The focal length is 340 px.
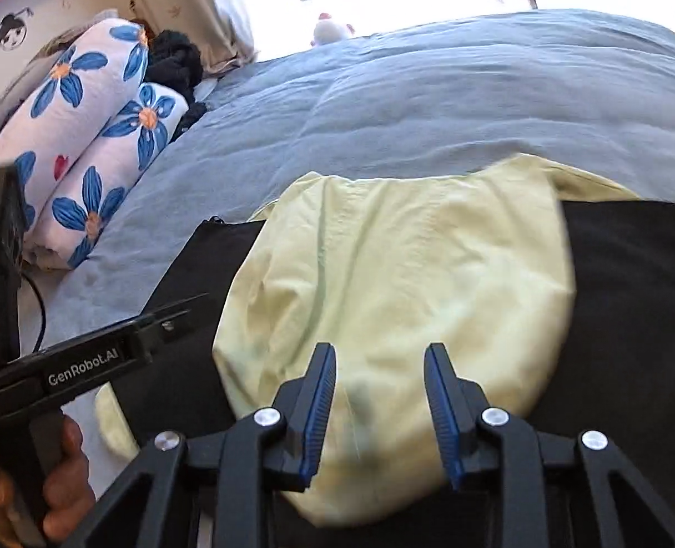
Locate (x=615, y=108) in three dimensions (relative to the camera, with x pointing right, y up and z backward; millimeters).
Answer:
(357, 218, -293)

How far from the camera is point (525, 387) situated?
5.44 inches

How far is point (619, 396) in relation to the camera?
0.13 metres

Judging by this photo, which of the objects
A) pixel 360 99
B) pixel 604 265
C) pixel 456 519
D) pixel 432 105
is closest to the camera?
pixel 456 519

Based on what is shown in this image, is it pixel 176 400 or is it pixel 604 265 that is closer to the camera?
pixel 604 265

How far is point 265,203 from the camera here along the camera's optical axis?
0.41 meters

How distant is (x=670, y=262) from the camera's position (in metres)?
0.15

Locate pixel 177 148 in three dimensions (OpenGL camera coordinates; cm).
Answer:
(-40.5, 30.4, -74.0)

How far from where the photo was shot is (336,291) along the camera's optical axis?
0.22m

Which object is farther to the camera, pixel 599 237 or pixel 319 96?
pixel 319 96

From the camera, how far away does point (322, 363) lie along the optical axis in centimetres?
10.3

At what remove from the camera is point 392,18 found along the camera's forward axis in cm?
92.8

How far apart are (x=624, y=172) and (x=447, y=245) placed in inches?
8.84

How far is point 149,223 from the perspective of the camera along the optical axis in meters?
0.54

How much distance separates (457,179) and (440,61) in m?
0.42

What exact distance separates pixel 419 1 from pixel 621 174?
101.0cm

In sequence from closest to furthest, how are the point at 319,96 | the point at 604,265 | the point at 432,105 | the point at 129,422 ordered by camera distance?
1. the point at 604,265
2. the point at 129,422
3. the point at 432,105
4. the point at 319,96

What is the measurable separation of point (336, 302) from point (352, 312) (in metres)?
0.01

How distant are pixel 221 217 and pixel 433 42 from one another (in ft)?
2.00

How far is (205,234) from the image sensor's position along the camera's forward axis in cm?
39.3

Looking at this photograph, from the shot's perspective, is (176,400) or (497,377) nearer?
(497,377)

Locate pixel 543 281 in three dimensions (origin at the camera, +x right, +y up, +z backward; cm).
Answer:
(11.3, -0.5, -16.4)

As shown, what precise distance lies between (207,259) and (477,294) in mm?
287
